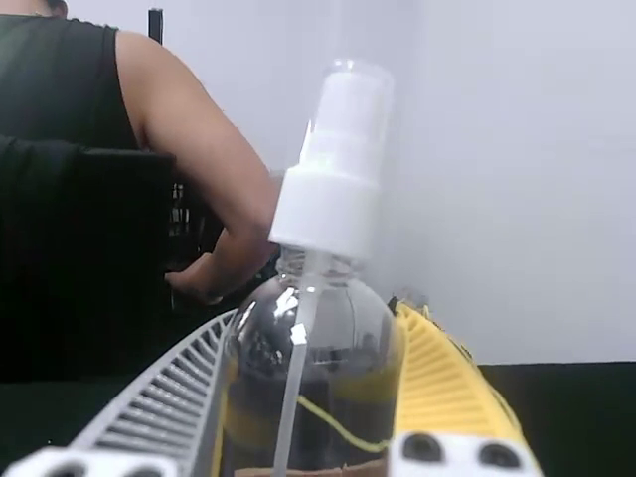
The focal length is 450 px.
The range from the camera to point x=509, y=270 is 0.991 meters.
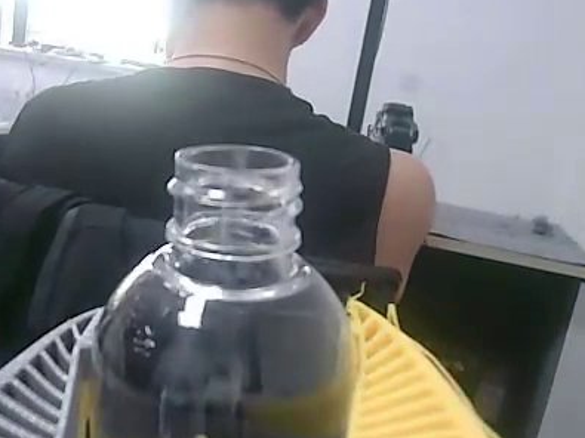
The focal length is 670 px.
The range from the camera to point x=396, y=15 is 2.170 meters.
